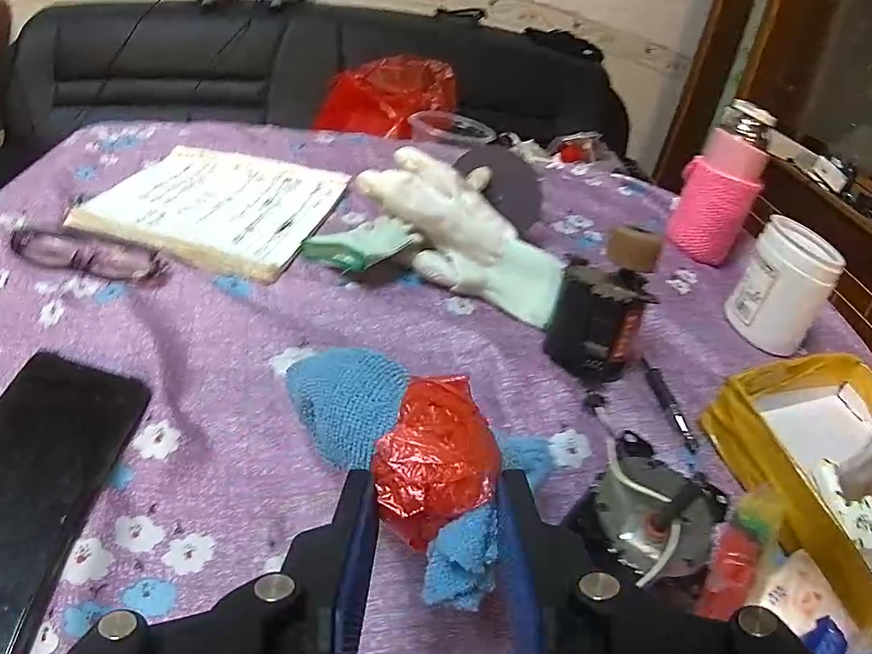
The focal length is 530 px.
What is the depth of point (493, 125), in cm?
136.7
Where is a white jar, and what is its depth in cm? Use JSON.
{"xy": [793, 271], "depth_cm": 36.9}
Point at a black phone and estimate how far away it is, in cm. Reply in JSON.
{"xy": [40, 442], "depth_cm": 18.4}
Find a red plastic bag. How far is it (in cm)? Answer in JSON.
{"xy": [436, 465], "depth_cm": 11.4}
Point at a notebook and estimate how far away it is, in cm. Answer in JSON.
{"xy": [226, 213], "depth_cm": 38.2}
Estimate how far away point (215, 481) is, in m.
0.209
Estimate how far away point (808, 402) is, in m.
0.359
